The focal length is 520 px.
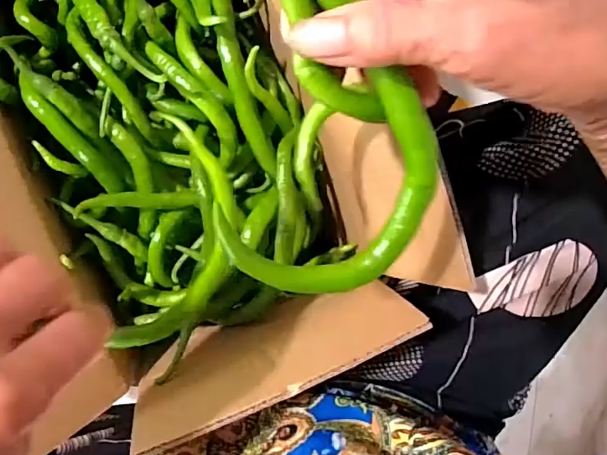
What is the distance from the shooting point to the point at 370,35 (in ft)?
0.508

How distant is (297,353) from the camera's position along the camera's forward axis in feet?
0.947

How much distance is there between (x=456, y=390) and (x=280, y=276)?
0.819ft

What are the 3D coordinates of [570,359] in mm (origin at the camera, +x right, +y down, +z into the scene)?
(501, 223, 837)

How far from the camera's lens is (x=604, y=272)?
30.1 cm

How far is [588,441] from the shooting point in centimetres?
82.8

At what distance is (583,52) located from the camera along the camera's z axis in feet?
0.428

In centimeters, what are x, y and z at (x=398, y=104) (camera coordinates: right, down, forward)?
(3.5, -4.5, 18.1)

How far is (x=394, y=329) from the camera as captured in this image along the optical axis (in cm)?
27.1

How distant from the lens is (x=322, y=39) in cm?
16.4

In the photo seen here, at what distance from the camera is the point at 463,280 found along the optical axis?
27.3 cm

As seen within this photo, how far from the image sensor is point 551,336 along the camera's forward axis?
1.144 ft

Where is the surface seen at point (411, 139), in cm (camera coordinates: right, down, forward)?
(4.0, -3.3, 18.6)
